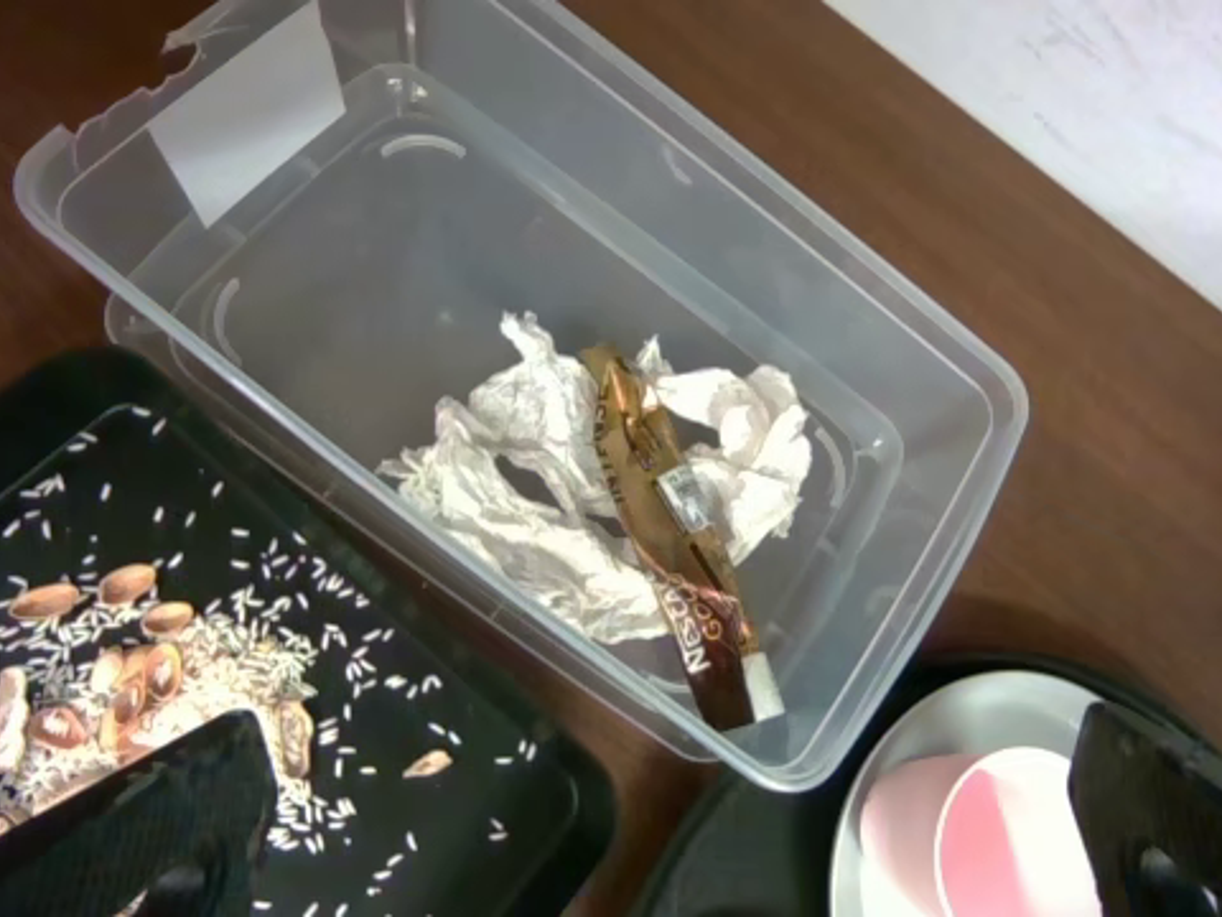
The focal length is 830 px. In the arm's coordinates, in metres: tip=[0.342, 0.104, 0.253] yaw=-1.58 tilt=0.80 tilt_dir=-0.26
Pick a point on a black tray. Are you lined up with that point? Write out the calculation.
Black tray: pixel (510, 818)
Going straight down, the gripper lands at: (517, 730)
Gap right in the picture ≈ -0.001 m
Gap up in the picture ≈ -0.034 m
Picture right, in the arm's axes = (cos(yaw), sin(yaw)) = (cos(-1.58), sin(-1.58)) = (-0.009, -1.000)
Picture up, in the arm's axes = (-sin(yaw), cos(yaw)) = (1.000, -0.009)
Move = gap right × picture right + gap up × picture up = -0.001 × (-0.009, -1.000) + (-0.034) × (1.000, -0.009) = (-0.034, 0.001) m
New position = tip + move = (0.342, 0.104) + (-0.034, 0.001) = (0.308, 0.105) m
Distance to move = √((-0.034)² + 0.001²) = 0.034 m
Lined up (within 0.02 m)? 0.034 ≥ 0.02, so no
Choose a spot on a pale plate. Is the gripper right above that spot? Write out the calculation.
Pale plate: pixel (996, 711)
Going straight down, the gripper lands at: (517, 730)
Gap right in the picture ≈ 0.221 m
Gap up in the picture ≈ 0.009 m
Picture right, in the arm's axes = (cos(yaw), sin(yaw)) = (cos(-1.58), sin(-1.58)) = (-0.009, -1.000)
Picture up, in the arm's axes = (-sin(yaw), cos(yaw)) = (1.000, -0.009)
Move = gap right × picture right + gap up × picture up = 0.221 × (-0.009, -1.000) + 0.009 × (1.000, -0.009) = (0.007, -0.221) m
New position = tip + move = (0.342, 0.104) + (0.007, -0.221) = (0.349, -0.117) m
Distance to move = √(0.007² + (-0.221)²) = 0.221 m
Lined up (within 0.02 m)? 0.221 ≥ 0.02, so no
